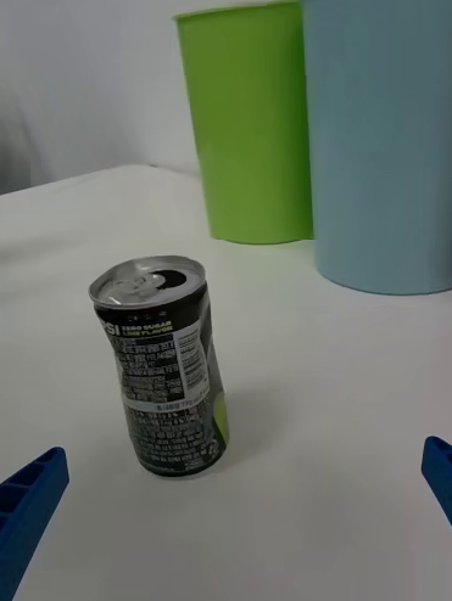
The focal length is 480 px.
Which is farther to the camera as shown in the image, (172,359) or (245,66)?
(245,66)

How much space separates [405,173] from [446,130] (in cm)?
3.7

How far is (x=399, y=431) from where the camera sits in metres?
0.254

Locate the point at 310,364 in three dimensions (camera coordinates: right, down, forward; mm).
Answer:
(56, 43, 319)

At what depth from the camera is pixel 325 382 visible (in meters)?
0.299

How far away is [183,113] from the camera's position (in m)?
0.819

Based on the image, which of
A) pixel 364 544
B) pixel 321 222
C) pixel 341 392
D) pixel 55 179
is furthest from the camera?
pixel 55 179

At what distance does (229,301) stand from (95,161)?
890 millimetres

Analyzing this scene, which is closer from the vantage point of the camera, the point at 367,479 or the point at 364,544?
the point at 364,544

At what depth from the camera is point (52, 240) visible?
2.037 ft

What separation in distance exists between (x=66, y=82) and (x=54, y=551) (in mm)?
1141

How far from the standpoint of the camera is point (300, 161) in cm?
48.1

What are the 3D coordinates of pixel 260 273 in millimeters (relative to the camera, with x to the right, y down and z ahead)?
(33, -26, 458)

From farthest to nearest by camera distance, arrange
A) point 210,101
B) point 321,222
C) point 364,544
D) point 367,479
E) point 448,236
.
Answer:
point 210,101 → point 321,222 → point 448,236 → point 367,479 → point 364,544

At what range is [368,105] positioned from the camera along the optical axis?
1.077ft

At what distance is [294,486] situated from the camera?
230mm

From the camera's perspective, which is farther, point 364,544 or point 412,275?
point 412,275

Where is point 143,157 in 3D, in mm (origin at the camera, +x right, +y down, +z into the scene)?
(-166, -288, 983)

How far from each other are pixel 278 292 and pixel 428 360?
14.9cm

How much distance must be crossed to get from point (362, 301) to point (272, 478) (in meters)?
0.197

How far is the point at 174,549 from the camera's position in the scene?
0.208 meters

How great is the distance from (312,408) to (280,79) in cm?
31.1

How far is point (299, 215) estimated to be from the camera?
50.7cm
